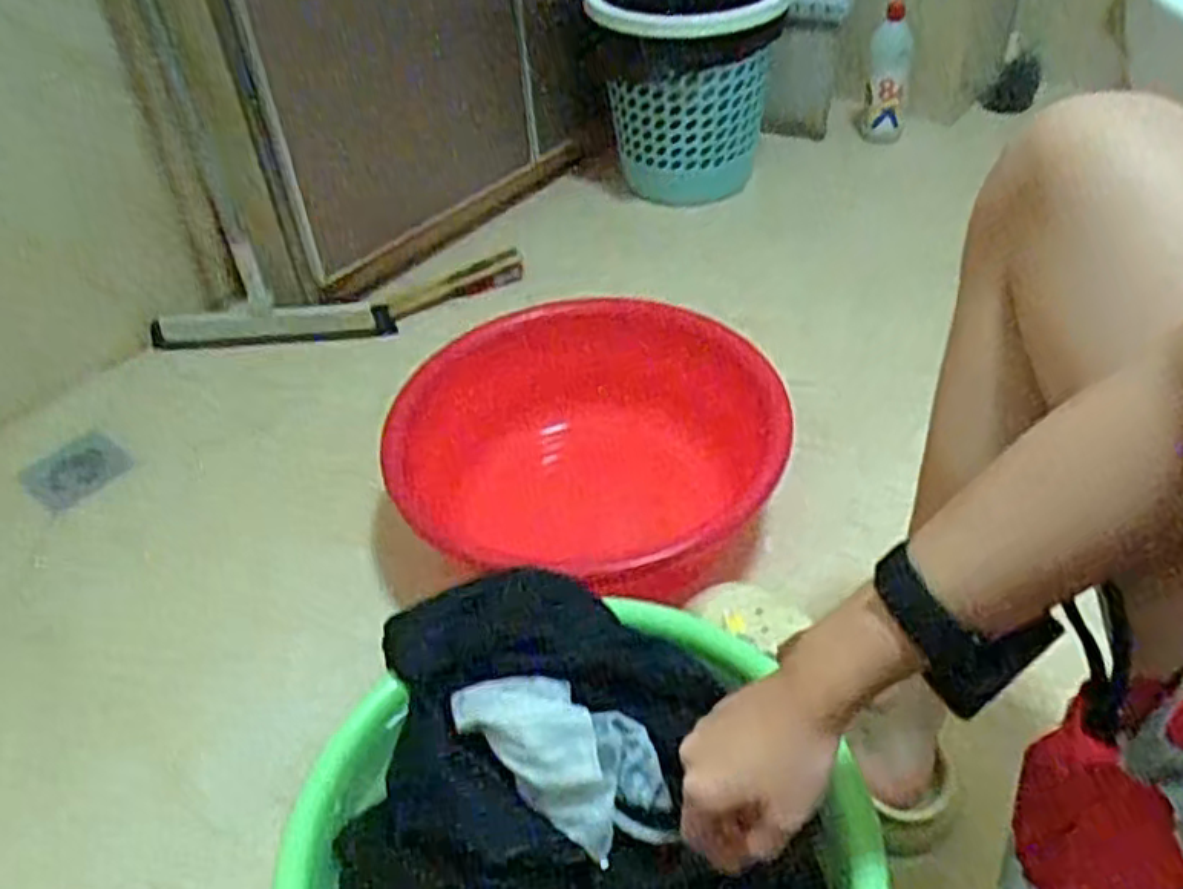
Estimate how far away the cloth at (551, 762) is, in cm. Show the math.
Endpoints: (503, 678), (660, 844)
Actual size ≈ 14.8 cm
Apparent size = √((660 − 503)² + (844 − 678)²) = 228 px
Focal length ≈ 960 px
Depth = focal length × actual size ÷ apparent size = 960 × 14.8 ÷ 228 = 62.3 cm
